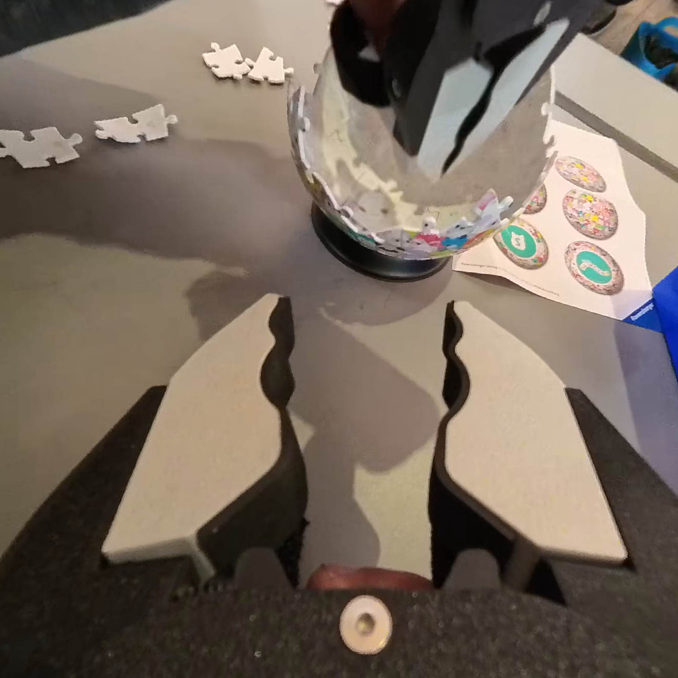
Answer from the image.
Report the depth value at the spot at [455, 162]. -> It's about 0.192 meters away.
What depth would a depth sensor at the camera report for the spot at [297, 294]? -> Approximately 0.222 meters.
Estimate the real-world distance between the spot at [455, 162] and the spot at [159, 586]. -> 0.194 meters or so.
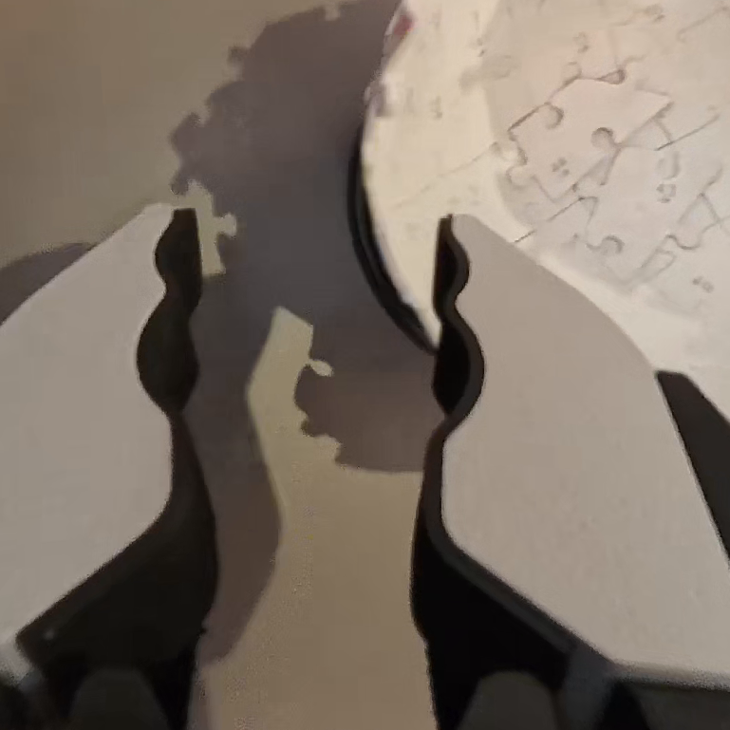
Report the depth value at the spot at [659, 127]. -> It's about 0.190 meters away.
What depth would a depth sensor at the camera report for the spot at [330, 632]? -> Approximately 0.188 meters.
Estimate the real-world distance between the spot at [710, 264] and the spot at [613, 726]. -> 0.150 meters or so.
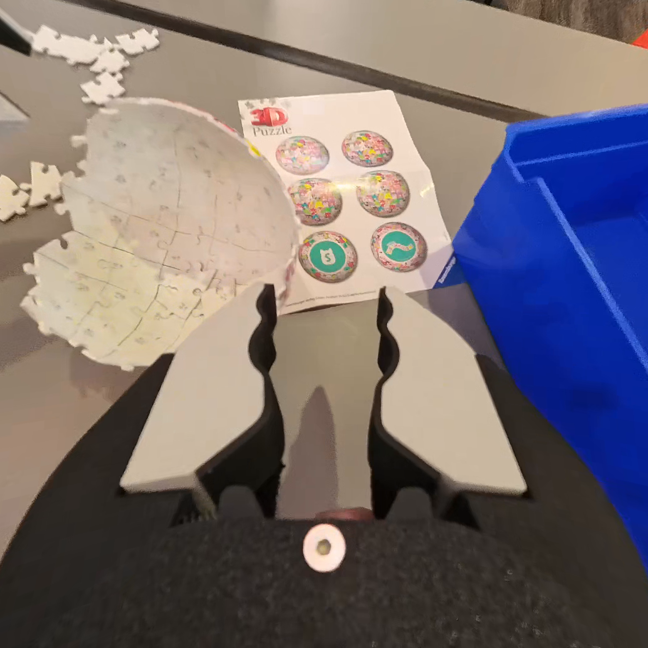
Report the depth value at the spot at [127, 436]. -> It's about 0.070 meters away.
What depth would a depth sensor at the camera report for the spot at [609, 287]? -> Approximately 0.267 meters.
Estimate the real-world distance between the spot at [70, 268] and the spot at [354, 282]. -> 0.174 meters or so.
